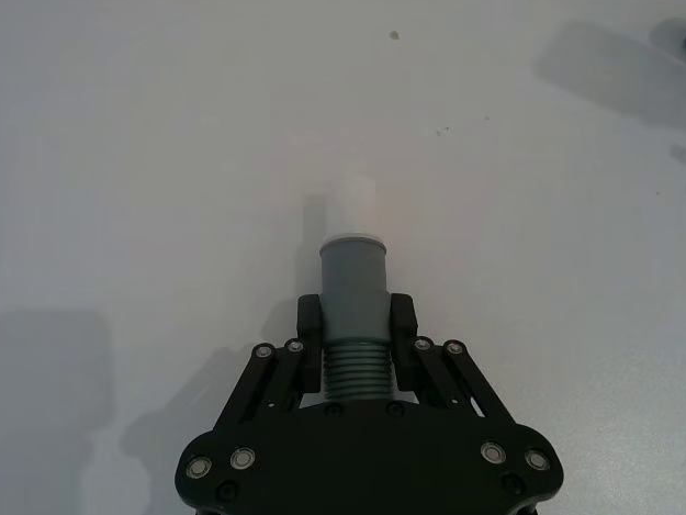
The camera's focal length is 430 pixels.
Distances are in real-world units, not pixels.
range the spot at pixel (165, 369) to the spot at pixel (180, 141):
12 cm
straight-line distance the spot at pixel (505, 211) to the spot at pixel (167, 97):
19 cm
the spot at pixel (533, 186) distance from lens:
22 cm
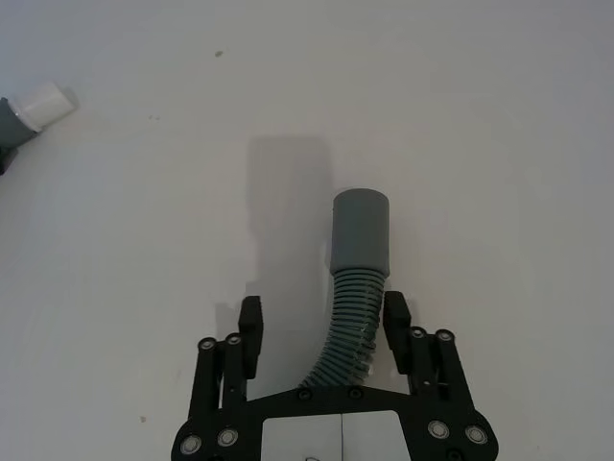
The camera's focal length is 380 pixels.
range the spot at pixel (267, 256) to the spot at pixel (448, 247):
10 cm
straight-line distance the spot at pixel (222, 330) to the spot at pixel (458, 368):
11 cm
the spot at pixel (222, 330) distance from lens:
19 cm
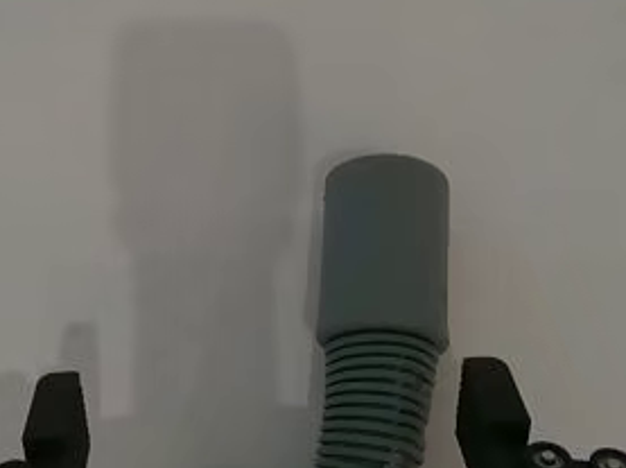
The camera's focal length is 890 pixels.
range the spot at pixel (491, 274) to the spot at pixel (102, 249):
10 cm
straight-line distance the spot at pixel (534, 383) to the spot at pixel (566, 231):
4 cm
the spot at pixel (491, 274) distance from lens:
23 cm
